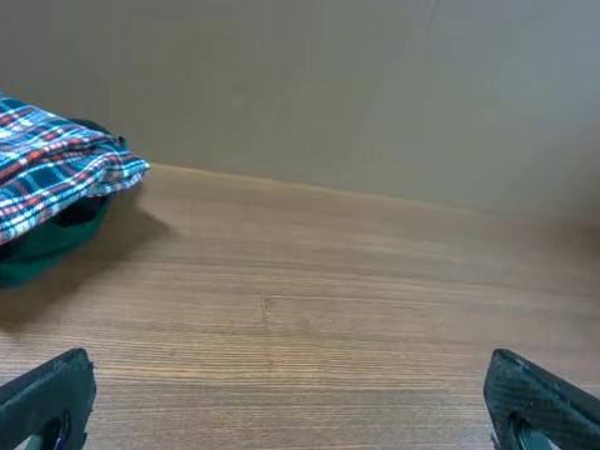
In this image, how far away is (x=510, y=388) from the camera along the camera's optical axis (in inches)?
3.37

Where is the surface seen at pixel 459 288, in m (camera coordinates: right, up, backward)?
(0.189, -0.075, -0.482)

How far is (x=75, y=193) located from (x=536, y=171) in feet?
2.318

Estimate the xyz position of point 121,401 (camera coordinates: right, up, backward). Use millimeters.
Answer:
(-116, -115, -260)

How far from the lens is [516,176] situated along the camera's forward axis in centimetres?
70.4

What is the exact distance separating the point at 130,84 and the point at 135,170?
0.196m

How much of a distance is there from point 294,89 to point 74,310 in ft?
1.296

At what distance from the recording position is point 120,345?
299 mm

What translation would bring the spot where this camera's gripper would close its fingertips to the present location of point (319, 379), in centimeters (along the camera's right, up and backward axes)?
(1.8, -8.6, -22.1)

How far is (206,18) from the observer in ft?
1.639

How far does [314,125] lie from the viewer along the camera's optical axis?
0.597 metres

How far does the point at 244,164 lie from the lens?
0.614 metres

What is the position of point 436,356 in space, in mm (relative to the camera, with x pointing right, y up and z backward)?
(124, -120, -369)

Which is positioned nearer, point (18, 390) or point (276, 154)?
point (18, 390)

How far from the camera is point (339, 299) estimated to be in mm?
409

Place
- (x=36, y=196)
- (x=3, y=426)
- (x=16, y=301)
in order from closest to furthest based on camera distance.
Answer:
(x=3, y=426) → (x=16, y=301) → (x=36, y=196)

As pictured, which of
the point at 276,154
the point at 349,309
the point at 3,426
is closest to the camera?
the point at 3,426

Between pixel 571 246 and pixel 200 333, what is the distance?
0.640 m

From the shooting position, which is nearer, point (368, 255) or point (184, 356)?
point (184, 356)

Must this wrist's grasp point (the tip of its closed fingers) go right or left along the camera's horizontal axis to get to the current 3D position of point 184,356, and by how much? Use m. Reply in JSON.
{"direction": "left", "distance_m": 0.085}

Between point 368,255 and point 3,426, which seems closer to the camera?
point 3,426

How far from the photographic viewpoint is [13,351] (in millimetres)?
273

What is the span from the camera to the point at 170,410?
263mm

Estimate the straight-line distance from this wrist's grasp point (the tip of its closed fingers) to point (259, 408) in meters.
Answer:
0.209

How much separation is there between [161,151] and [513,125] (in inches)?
21.48

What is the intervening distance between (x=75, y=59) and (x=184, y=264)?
0.316 m

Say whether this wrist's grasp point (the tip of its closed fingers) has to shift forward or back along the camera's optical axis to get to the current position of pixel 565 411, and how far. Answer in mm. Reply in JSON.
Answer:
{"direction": "back", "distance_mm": 26}
